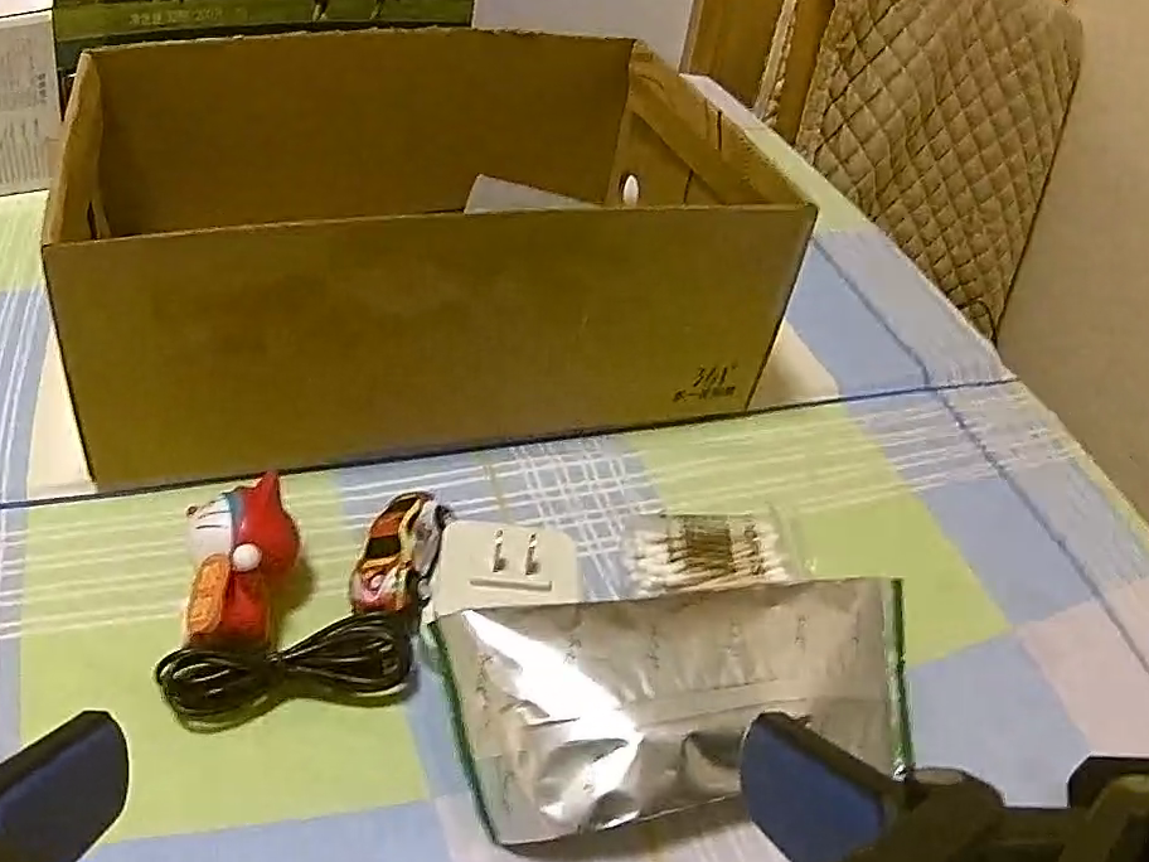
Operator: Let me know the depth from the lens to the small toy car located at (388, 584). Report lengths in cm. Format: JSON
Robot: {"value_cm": 36.3}
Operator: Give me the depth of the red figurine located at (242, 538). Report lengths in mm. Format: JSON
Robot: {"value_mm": 351}
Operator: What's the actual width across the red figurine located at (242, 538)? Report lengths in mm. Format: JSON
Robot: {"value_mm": 39}
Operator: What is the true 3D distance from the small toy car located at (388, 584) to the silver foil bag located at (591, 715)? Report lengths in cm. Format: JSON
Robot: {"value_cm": 10.0}
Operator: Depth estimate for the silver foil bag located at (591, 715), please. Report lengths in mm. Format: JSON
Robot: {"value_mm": 303}
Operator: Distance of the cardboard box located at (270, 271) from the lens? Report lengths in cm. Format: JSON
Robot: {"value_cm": 35.1}
